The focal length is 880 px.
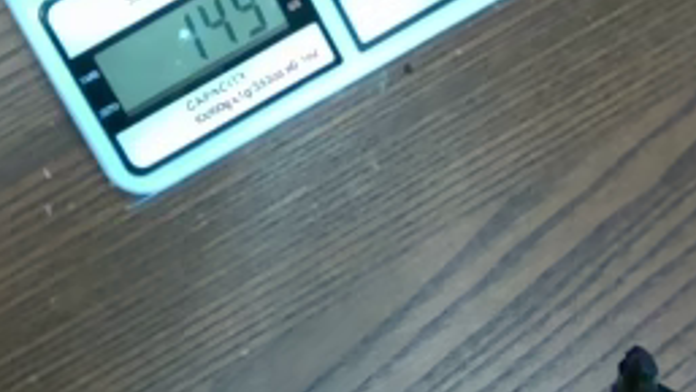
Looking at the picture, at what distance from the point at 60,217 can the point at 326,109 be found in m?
0.085

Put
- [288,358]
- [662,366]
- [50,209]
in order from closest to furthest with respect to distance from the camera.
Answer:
[50,209]
[288,358]
[662,366]

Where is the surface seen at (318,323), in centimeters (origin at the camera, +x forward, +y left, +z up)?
(27.2, 1.0, -3.8)

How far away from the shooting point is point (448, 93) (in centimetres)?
27.3

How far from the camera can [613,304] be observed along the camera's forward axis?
29.3 centimetres

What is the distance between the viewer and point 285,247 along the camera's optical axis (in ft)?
0.876

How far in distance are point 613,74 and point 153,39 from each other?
142 millimetres

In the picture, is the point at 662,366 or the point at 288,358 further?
the point at 662,366

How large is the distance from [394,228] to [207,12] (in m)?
0.087

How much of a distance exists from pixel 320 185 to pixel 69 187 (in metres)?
0.075

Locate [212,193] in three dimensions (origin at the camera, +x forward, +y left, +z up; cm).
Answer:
(26.0, 4.1, 0.1)

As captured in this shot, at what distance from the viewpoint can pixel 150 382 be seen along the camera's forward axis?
0.861ft

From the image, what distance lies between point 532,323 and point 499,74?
0.252 ft

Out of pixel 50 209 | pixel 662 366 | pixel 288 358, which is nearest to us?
pixel 50 209

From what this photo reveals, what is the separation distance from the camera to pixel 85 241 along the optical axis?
0.253 m

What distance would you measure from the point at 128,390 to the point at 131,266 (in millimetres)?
37

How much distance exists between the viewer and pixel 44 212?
0.818 feet

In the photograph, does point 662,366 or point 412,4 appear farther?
point 662,366

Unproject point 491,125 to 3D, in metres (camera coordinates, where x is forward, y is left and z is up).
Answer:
(0.277, -0.042, 0.022)

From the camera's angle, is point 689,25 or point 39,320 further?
point 689,25

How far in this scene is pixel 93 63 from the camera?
230 millimetres

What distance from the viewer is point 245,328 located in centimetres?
26.7

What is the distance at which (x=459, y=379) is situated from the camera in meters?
0.284
